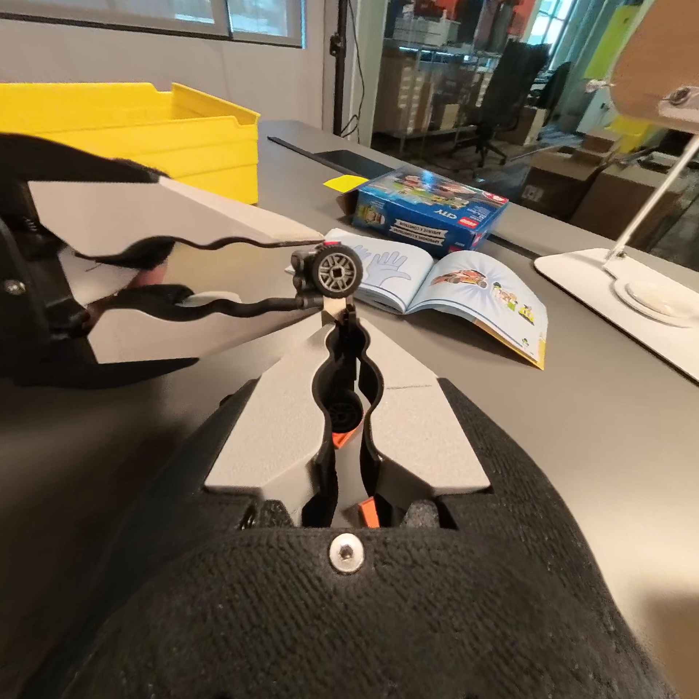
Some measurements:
- camera depth of the surface at (501,77): 2768 mm.
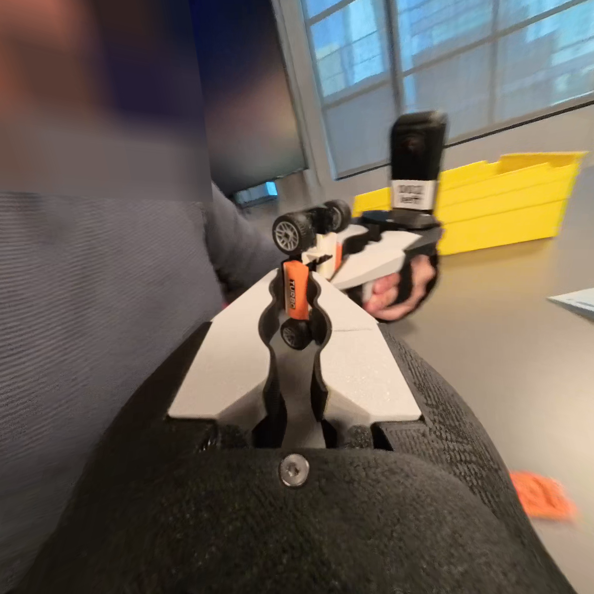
- camera depth of the surface at (489,407): 166 mm.
